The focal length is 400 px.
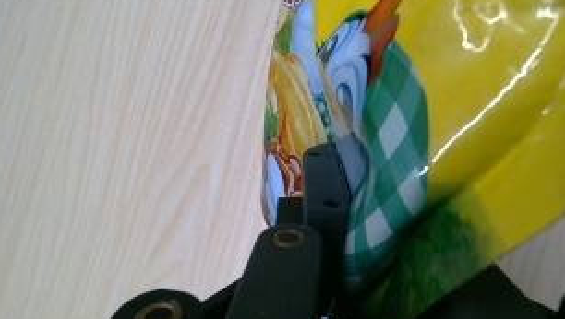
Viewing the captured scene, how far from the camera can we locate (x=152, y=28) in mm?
271

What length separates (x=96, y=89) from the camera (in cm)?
29.4

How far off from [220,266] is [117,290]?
84mm

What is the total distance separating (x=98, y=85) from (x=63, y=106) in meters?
0.042

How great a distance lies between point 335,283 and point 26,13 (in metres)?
0.398

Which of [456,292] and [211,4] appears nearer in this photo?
[456,292]

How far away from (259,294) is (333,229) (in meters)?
0.026

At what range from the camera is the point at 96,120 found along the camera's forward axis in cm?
28.8

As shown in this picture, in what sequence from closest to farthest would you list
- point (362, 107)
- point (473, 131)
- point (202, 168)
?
point (473, 131), point (362, 107), point (202, 168)

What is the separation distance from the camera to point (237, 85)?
0.730 feet

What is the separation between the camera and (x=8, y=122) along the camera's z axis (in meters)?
0.357

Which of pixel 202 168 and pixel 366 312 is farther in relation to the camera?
pixel 202 168

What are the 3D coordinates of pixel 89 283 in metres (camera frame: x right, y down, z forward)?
(-0.124, 0.080, 0.265)

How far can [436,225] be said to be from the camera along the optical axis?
59mm

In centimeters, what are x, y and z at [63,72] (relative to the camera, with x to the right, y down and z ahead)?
(-16.5, -6.6, 32.2)

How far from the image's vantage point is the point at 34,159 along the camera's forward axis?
1.066ft

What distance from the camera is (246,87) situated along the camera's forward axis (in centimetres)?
21.9

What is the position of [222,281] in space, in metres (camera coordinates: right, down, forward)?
(-0.030, 0.063, 0.206)

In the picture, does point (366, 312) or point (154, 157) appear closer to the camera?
point (366, 312)

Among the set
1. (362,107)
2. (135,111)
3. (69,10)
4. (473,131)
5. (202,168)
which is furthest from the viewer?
(69,10)

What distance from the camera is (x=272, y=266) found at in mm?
68

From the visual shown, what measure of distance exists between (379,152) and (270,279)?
1.09 inches

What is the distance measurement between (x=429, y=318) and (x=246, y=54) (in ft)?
0.609
